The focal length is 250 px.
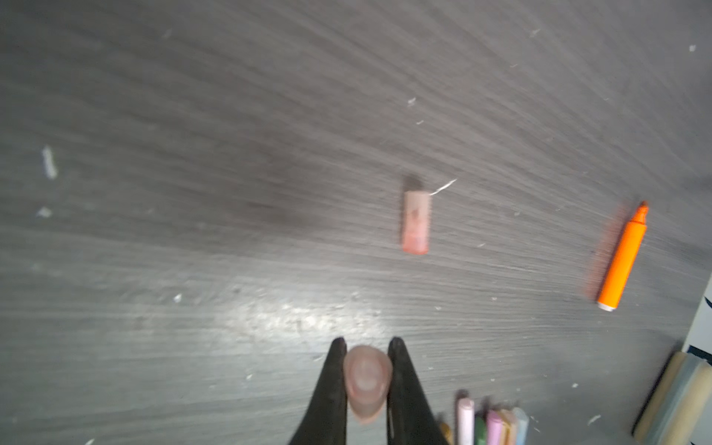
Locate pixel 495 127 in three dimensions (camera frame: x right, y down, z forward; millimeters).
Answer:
(93, -57, 179)

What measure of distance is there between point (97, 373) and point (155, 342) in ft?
0.078

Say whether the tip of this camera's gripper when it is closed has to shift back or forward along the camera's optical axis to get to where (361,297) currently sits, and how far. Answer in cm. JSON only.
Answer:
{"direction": "forward", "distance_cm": 6.6}

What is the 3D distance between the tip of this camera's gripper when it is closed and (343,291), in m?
0.061

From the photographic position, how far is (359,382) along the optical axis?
0.070 m

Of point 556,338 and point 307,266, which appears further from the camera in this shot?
point 556,338

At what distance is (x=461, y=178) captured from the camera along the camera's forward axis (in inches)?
6.89

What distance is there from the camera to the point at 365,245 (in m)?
0.154

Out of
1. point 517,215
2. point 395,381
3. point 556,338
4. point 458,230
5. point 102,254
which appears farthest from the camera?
point 556,338

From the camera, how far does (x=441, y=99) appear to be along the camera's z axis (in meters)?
0.156

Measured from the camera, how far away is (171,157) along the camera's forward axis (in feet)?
0.354

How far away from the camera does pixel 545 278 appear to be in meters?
0.241

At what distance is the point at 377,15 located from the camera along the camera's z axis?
131 millimetres

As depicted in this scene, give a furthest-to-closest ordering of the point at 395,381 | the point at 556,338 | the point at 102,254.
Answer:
1. the point at 556,338
2. the point at 102,254
3. the point at 395,381

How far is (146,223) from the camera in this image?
0.109 metres

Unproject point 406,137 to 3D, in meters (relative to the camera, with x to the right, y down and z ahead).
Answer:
(0.025, -0.042, 0.151)

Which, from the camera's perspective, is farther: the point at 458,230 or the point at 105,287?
the point at 458,230

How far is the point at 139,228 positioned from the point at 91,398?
7.6 cm

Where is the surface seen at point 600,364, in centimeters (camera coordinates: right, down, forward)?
(31.3, 19.0, 33.1)

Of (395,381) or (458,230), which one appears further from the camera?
(458,230)

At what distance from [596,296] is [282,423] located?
1.148 ft

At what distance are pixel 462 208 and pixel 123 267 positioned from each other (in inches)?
7.55

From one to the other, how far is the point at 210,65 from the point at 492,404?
1.096 ft

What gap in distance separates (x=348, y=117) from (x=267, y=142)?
4.4 cm

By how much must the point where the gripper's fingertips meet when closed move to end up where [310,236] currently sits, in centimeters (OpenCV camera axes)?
(-3.0, -3.8, 4.5)

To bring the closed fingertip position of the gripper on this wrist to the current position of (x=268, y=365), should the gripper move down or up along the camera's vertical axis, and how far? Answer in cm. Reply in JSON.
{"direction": "down", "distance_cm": 3.1}

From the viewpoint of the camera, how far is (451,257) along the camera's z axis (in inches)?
7.30
